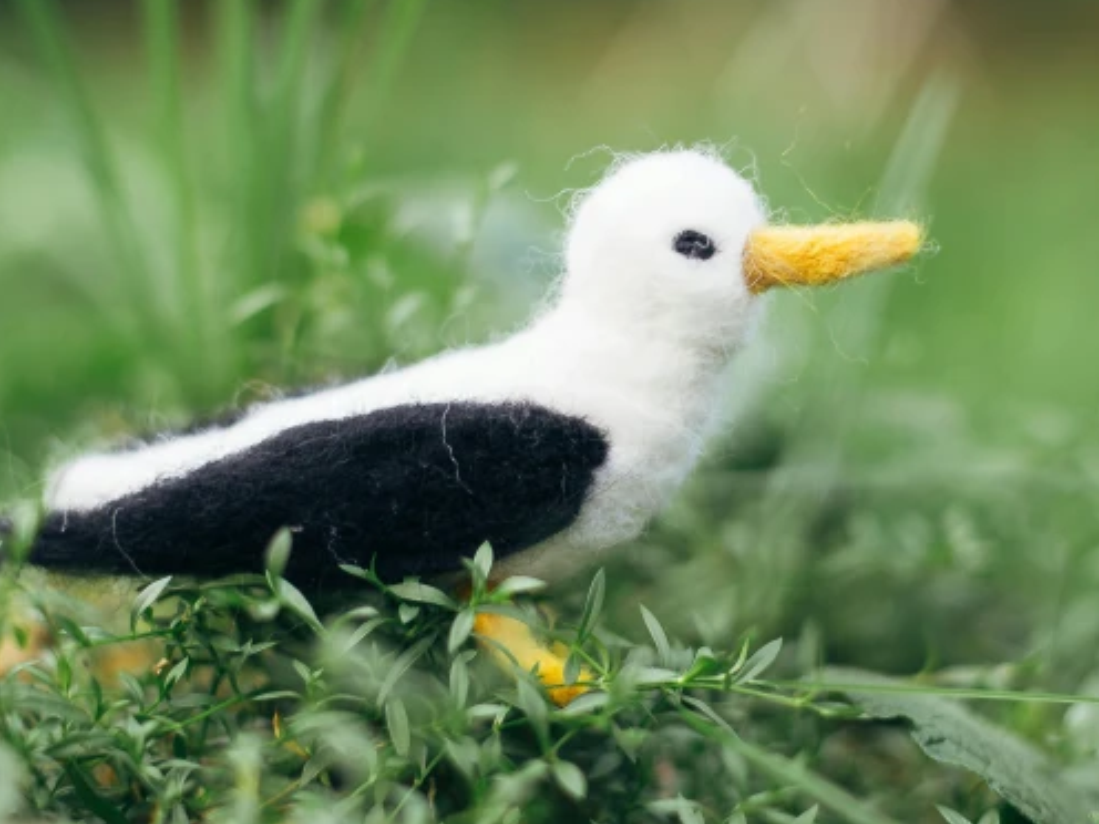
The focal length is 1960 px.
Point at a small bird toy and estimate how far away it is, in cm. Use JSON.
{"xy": [481, 417], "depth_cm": 20.2}
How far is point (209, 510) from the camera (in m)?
0.199
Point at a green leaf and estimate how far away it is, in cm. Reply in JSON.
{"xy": [993, 763], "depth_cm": 20.9}
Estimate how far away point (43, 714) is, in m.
0.195
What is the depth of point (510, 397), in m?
0.204
